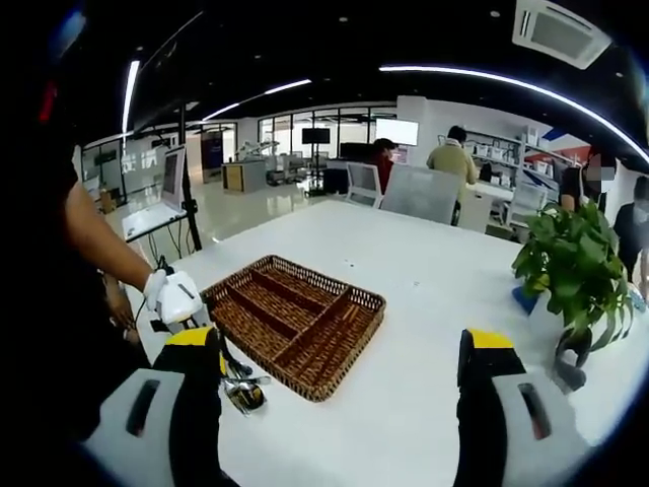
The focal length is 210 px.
Give me the depth of the tray near column 340, row 350. Roughly is fine. Tell me briefly.
=> I'd estimate 36 centimeters.
Depth check: which is nearer the camera, the surface at column 256, row 148 or the surface at column 353, row 354? Tell me briefly.
=> The nearer one is the surface at column 353, row 354.
how much further back is the surface at column 267, row 178 compared to the surface at column 245, row 204
Roughly is fine. Tell me briefly.
=> Looks like 146 centimeters.
What's the 3D distance the tray near column 340, row 350 to the surface at column 287, row 140? Roughly is fine. Tell me briefly.
=> I'd say 652 centimeters.
does the surface at column 287, row 140 exceed 240 centimeters in distance from the camera
(yes/no)
=> Yes
camera to the surface at column 399, row 291 distance pls
Roughly is fine. Tell me briefly.
=> That's 54 centimeters.
What is the direct line distance between the surface at column 245, row 204 and the surface at column 326, row 119? Roughly is fine. Tell me briefly.
=> Around 348 centimeters, point to point.
